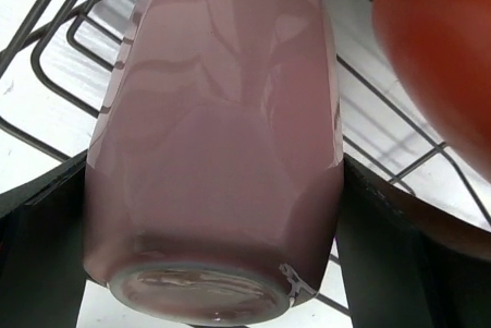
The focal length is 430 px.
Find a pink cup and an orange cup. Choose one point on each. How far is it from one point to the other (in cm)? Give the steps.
Pink cup: pixel (217, 118), depth ≈ 11.0 cm
Orange cup: pixel (477, 29), depth ≈ 12.2 cm
Gap in the image plane ≈ 7.9 cm
Depth gap = 12.2 - 11.0 = 1.2 cm
Distance = √(gap in the image plane² + depth gap²) = √(7.9² + 1.2²) = 8.0 cm
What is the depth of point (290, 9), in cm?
13.9
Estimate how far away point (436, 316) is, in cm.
7.3
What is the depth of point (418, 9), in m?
0.147
